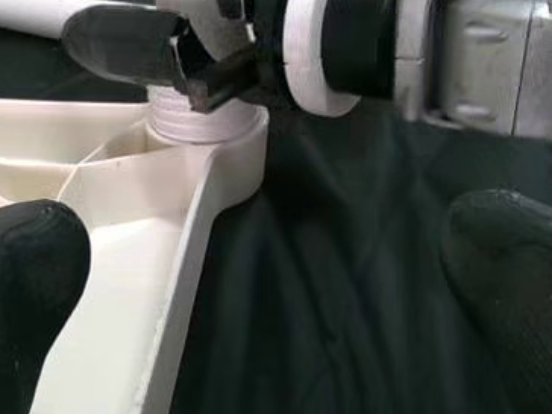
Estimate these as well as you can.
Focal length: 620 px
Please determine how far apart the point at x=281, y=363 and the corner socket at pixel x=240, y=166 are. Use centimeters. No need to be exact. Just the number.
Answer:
9
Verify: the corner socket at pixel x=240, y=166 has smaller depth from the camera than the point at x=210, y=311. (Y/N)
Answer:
N
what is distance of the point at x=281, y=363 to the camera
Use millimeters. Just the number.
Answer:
202
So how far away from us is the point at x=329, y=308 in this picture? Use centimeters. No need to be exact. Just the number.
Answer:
22
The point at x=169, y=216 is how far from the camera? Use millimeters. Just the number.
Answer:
260
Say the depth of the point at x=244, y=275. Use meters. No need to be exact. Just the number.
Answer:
0.23
